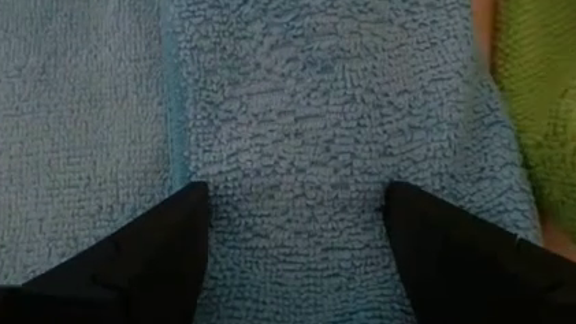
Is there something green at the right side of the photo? Yes, there is a green fabric item at the right edge.
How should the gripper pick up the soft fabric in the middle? Pinch a fold gently and lift slowly.
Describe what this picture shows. A close view of soft, looped blue-grey cloth lying between two dark gripper fingers, with a green fabric item at the right edge.
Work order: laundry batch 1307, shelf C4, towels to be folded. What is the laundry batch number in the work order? Batch 1307
In the end effector's frame, what displacement reaches the point at column 296, row 85? 0.1 in to the left, 1.1 in up, 0.6 in forward
